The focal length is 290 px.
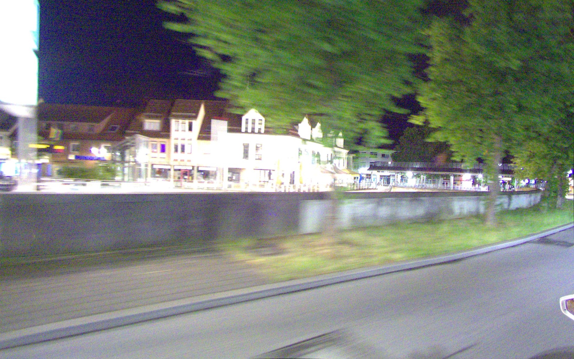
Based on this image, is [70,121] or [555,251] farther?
[70,121]

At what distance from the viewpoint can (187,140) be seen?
127 feet

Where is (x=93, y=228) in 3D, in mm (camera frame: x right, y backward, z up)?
(-3386, -5081, -778)

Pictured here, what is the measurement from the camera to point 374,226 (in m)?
8.33

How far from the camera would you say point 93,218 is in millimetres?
5096

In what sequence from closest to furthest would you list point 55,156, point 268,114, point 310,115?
1. point 268,114
2. point 310,115
3. point 55,156

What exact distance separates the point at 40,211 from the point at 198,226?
2546 millimetres

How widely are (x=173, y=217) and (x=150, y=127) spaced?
38.5 metres

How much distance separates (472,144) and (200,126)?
35.3 metres

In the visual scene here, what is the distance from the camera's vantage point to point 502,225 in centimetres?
968

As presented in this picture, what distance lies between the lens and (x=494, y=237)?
7.83 meters

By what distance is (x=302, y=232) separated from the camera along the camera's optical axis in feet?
24.5

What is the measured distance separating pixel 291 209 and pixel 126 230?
3552 millimetres

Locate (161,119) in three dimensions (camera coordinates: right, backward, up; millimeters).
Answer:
(-17366, -39995, 8120)

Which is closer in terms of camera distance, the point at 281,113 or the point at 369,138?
the point at 369,138

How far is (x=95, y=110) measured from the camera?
138 feet

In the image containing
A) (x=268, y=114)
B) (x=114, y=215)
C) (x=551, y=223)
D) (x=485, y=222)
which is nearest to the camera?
(x=114, y=215)

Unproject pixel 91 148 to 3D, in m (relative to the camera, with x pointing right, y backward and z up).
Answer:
(-26.20, -39.07, 4.21)

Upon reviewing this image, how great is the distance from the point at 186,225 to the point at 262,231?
1700 millimetres

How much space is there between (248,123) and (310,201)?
3220 centimetres

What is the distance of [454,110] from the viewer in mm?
9695

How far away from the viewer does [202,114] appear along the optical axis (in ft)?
137
